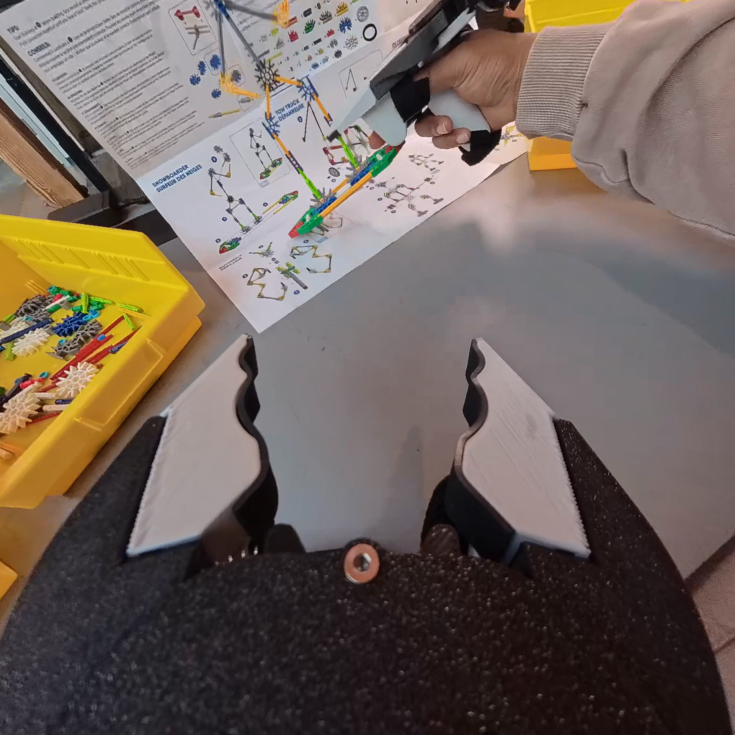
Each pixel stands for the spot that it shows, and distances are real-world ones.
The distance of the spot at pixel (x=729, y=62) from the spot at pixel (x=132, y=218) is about 681 millimetres.
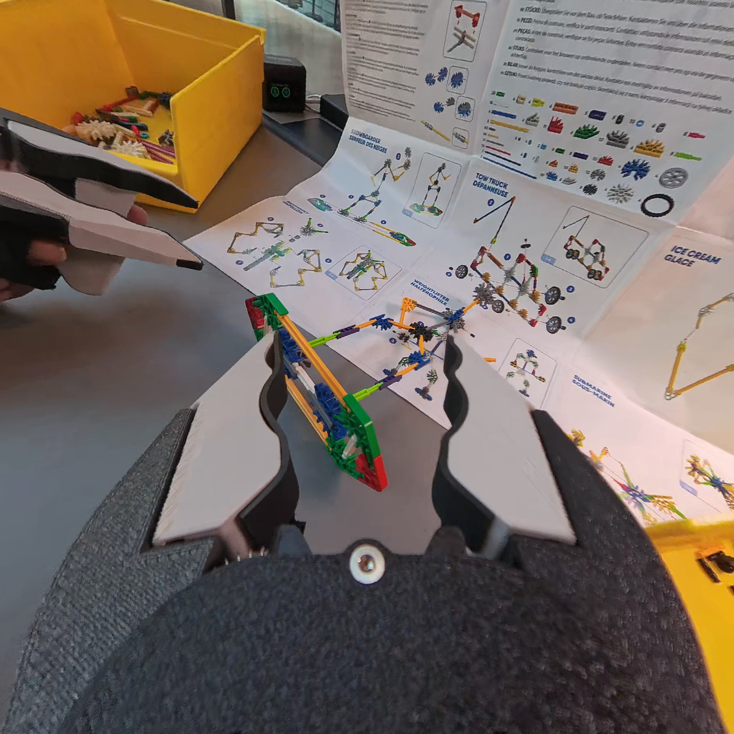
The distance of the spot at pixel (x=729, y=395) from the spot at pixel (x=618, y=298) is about 117 millimetres.
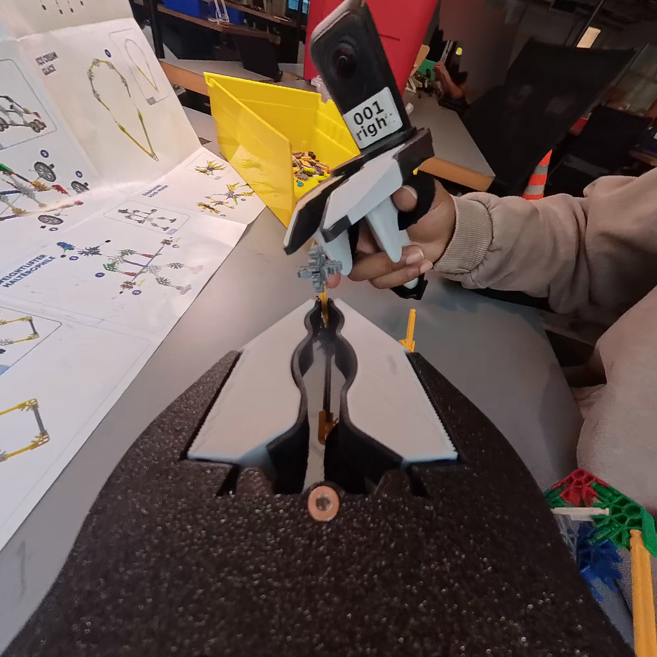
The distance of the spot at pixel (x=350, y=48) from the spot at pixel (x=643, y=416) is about 314 millimetres.
